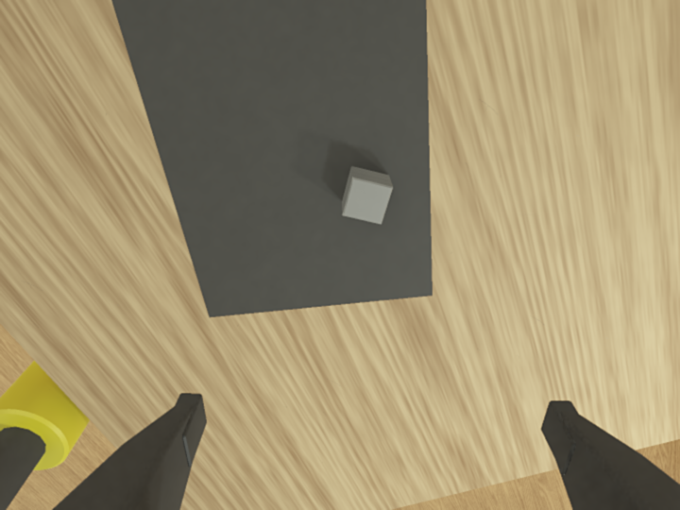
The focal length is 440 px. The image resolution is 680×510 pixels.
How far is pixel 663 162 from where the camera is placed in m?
0.34

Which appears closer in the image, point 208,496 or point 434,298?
point 434,298

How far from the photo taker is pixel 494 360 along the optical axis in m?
0.42

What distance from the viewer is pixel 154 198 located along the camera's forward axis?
0.35 meters

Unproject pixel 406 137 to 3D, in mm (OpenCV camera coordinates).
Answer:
(50, -87, 326)

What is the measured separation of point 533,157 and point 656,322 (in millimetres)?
213

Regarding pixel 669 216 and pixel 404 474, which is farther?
pixel 404 474

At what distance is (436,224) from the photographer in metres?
0.36

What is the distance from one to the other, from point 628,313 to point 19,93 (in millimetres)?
527

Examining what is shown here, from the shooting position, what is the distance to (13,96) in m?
0.31

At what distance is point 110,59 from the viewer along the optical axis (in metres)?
0.30

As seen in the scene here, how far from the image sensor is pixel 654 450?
146.7 centimetres

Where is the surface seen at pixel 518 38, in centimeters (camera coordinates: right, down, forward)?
(12.1, -14.7, 29.6)

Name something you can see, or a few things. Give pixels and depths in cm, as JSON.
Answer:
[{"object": "cube", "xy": [366, 195], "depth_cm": 31.5}]

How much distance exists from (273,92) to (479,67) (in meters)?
0.14

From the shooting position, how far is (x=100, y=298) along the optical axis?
0.39 meters

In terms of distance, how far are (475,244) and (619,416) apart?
27.0 centimetres

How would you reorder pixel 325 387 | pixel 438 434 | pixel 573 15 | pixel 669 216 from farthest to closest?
pixel 438 434 > pixel 325 387 > pixel 669 216 > pixel 573 15
